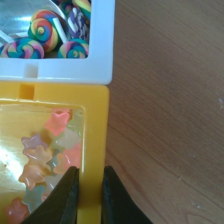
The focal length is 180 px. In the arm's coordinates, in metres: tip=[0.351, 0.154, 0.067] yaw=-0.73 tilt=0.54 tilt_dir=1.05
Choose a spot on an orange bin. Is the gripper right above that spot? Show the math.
Orange bin: pixel (94, 126)
Where the gripper would land: (91, 176)
Offset right in the picture ≈ 0.004 m
Offset up in the picture ≈ 0.026 m
Picture right, in the arm's axes = (cos(yaw), sin(yaw)) = (cos(-0.73), sin(-0.73)) = (0.745, -0.667)
Picture up, in the arm's axes = (-sin(yaw), cos(yaw)) = (0.667, 0.745)
Move = offset right × picture right + offset up × picture up = 0.004 × (0.745, -0.667) + 0.026 × (0.667, 0.745) = (0.020, 0.017) m
Target = tip + move = (0.351, 0.154) + (0.020, 0.017) = (0.371, 0.171) m
Length of the move = √(0.020² + 0.017²) = 0.026 m
Lined up (within 0.02 m)? 0.026 ≥ 0.02, so no
